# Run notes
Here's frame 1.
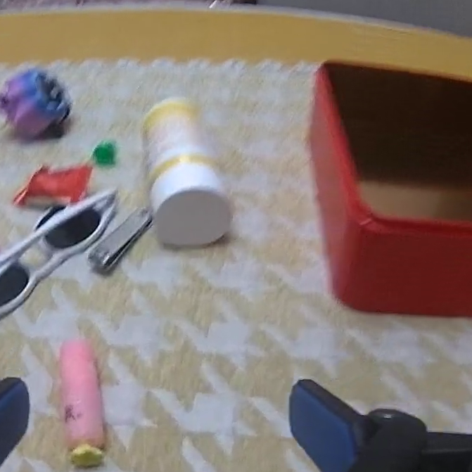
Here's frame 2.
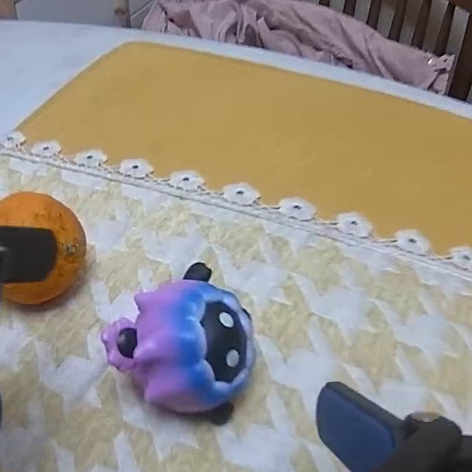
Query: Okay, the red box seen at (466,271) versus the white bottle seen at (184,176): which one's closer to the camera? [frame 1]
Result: the red box
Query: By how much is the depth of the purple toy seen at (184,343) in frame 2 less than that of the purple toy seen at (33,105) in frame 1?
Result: 186 mm
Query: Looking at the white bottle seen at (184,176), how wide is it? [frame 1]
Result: 43 mm
